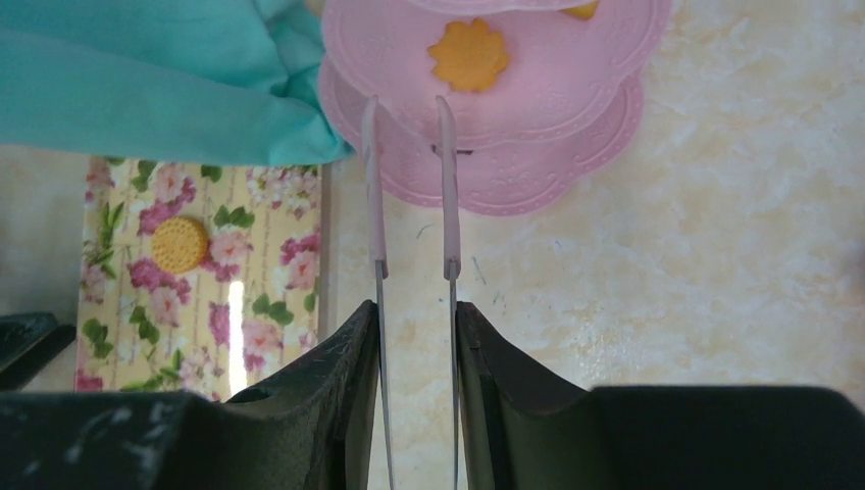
In image terms, to be aligned with the gripper, the orange cookie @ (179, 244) must travel to the right.
For the orange cookie to get to the yellow-orange snack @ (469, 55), it must be dragged across the image to the right.
With the yellow-orange snack as the reference, the floral tray @ (196, 331) lies to the left in the picture.
the depth move for the yellow-orange snack to reach the orange cookie, relative to the camera, is farther
